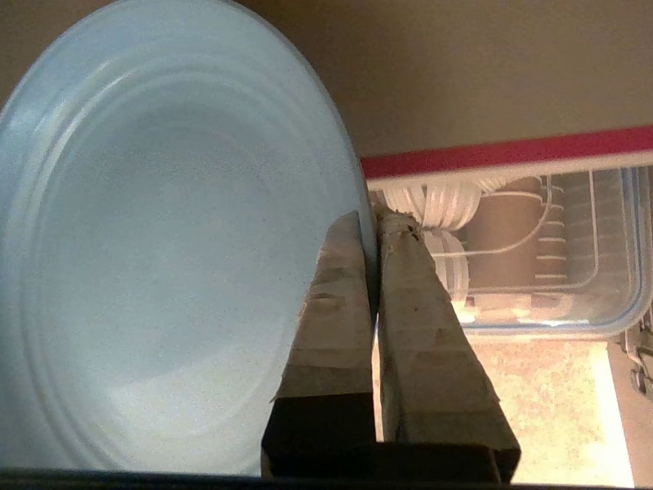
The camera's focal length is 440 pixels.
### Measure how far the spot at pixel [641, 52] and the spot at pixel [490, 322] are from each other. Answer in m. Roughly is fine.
Roughly 0.22 m

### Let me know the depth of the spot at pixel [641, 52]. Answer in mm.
Roughly 150 mm

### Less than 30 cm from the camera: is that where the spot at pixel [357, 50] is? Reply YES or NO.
YES

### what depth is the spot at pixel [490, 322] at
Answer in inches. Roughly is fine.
Roughly 13 in

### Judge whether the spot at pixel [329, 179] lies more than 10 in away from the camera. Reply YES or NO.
NO

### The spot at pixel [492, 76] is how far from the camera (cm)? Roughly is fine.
Roughly 17 cm

